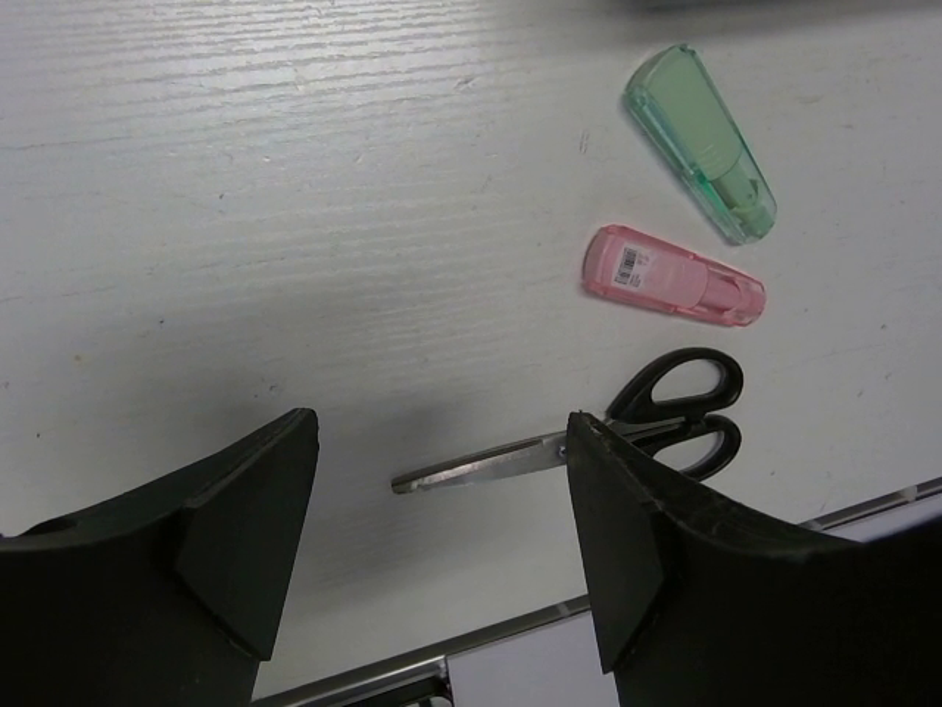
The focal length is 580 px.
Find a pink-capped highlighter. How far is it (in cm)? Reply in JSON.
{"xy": [633, 268], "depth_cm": 21.5}
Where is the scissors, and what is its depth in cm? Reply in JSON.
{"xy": [652, 426], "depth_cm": 24.9}
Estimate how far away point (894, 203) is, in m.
0.260
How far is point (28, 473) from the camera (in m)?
0.189
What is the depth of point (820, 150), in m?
0.240
